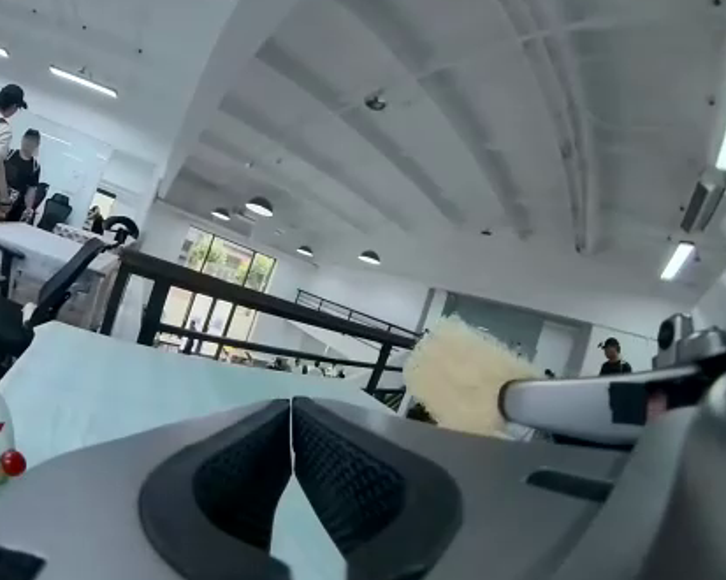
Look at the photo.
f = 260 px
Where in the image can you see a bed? no bed visible
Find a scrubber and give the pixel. (457, 373)
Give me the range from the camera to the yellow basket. no yellow basket in this image
